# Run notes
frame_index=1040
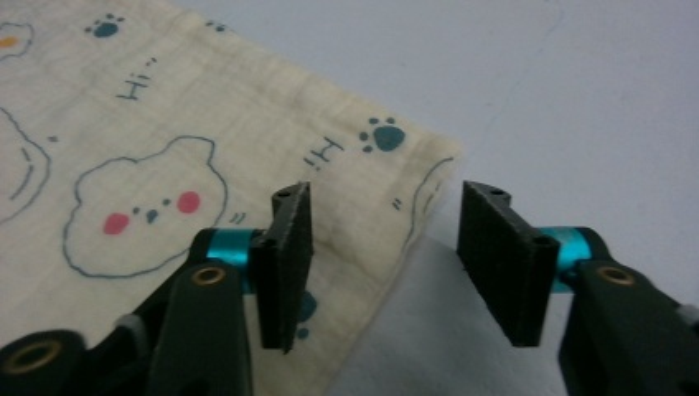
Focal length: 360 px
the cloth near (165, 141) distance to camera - 13.4 cm.
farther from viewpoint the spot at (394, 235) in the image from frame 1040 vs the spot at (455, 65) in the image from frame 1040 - The spot at (455, 65) in the image from frame 1040.
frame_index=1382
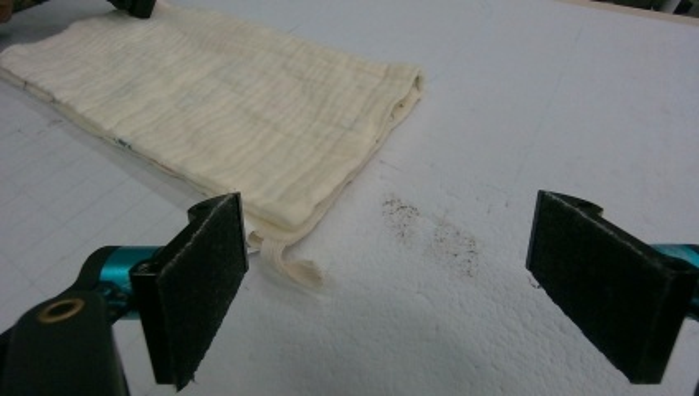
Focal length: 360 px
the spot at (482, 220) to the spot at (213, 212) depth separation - 7.7 cm.
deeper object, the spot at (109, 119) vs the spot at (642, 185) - The spot at (109, 119).
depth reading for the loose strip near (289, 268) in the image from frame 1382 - 15.1 cm.
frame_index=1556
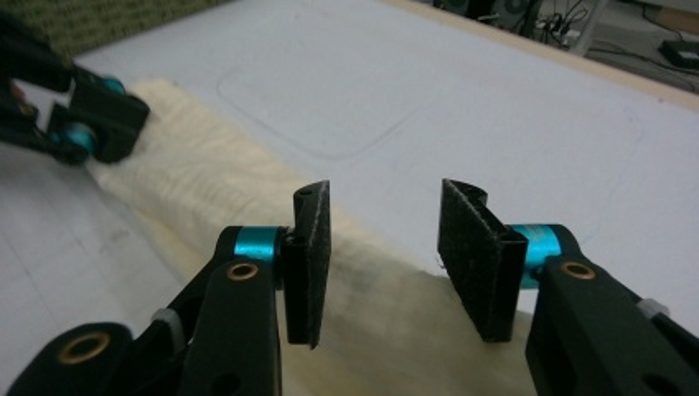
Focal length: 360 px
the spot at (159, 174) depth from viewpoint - 19.3 cm.
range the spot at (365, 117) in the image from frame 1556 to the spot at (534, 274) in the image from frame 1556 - 19.8 cm.
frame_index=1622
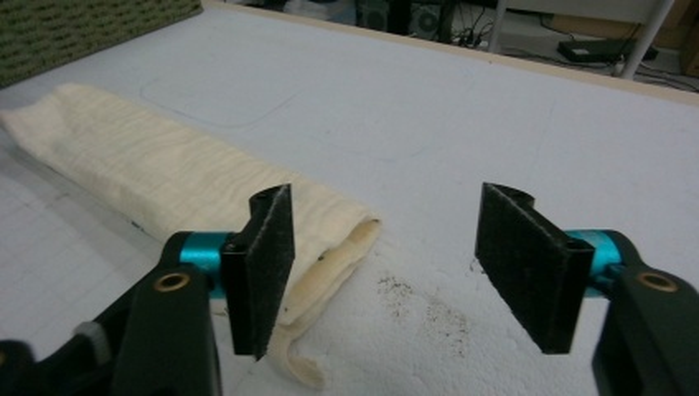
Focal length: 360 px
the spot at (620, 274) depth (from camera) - 6.6 cm.
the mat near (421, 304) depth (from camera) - 17.3 cm.
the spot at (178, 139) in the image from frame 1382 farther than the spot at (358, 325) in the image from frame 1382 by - 7.3 cm.
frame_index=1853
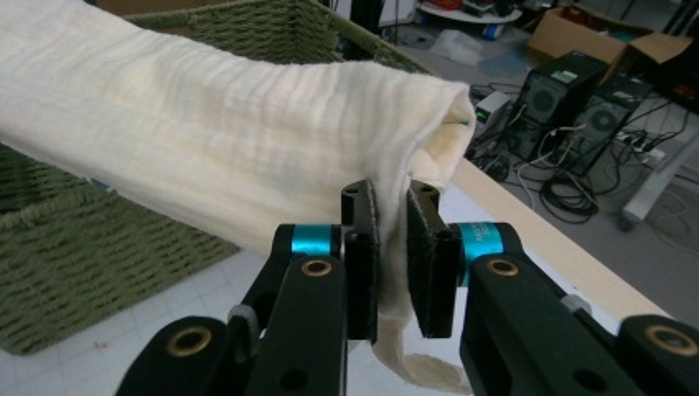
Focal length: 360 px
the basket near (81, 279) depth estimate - 23.0 cm.
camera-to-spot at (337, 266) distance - 6.7 cm.
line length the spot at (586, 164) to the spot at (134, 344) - 167.9 cm.
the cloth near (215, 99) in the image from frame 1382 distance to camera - 23.2 cm.
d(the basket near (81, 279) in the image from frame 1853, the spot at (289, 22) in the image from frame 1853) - 39.9 cm.
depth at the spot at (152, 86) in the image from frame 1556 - 24.5 cm.
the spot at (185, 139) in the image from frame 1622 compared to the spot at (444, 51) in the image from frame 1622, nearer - The spot at (185, 139) in the image from frame 1622.
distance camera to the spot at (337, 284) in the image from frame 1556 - 14.5 cm.
